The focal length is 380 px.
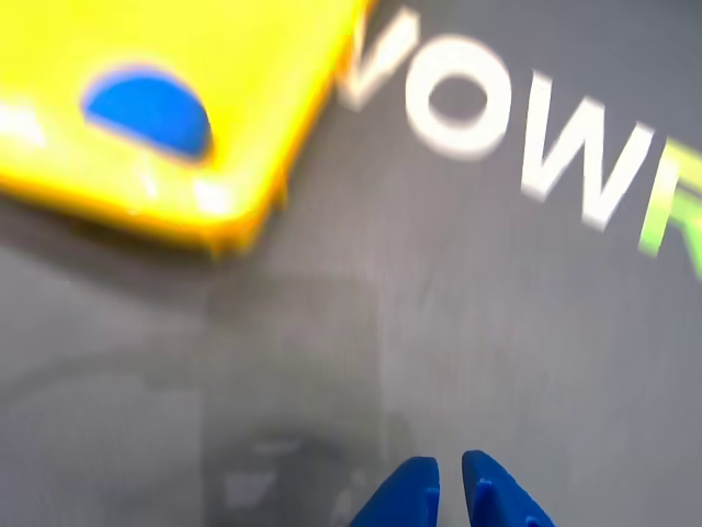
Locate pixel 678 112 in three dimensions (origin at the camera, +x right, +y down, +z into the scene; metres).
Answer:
(0.143, -0.068, 0.163)

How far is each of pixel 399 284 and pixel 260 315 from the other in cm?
4.5

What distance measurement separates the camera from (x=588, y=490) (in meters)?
0.117

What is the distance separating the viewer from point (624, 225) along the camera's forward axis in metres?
0.143

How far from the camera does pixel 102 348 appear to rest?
4.30 inches

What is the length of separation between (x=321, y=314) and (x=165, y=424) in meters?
0.053

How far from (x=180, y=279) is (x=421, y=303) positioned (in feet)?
0.250

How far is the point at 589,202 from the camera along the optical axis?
5.66 inches

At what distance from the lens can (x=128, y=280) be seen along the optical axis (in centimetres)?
11.5

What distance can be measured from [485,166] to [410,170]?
2.9 cm

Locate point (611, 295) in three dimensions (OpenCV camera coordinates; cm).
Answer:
(9.3, 1.0, 13.5)

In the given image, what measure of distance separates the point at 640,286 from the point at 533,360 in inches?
2.06

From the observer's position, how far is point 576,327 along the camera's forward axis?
0.425 feet

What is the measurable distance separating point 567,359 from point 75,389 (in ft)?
0.491

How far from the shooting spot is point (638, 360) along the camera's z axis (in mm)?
130

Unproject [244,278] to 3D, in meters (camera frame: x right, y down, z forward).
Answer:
(-0.033, 0.003, 0.119)

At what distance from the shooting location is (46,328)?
0.356ft

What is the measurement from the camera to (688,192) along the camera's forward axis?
15.2 cm
